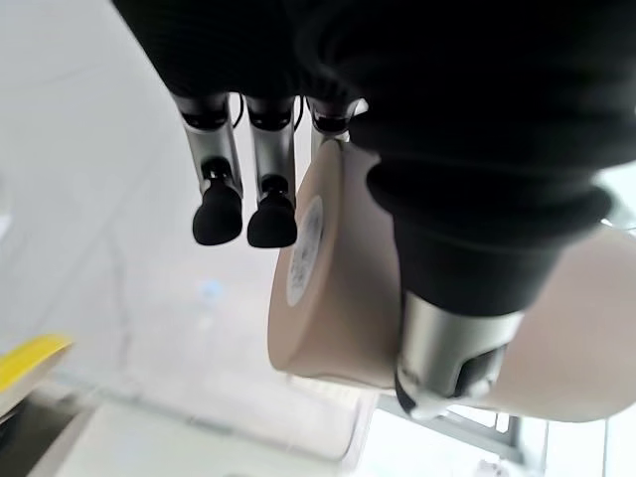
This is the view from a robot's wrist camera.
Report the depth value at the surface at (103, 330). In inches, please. 27.1 in
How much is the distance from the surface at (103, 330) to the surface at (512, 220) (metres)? 0.836 m
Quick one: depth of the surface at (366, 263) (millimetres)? 89 mm
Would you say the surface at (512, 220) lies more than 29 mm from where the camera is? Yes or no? yes
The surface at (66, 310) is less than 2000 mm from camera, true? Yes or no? yes
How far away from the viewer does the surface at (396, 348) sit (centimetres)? 9.5 cm
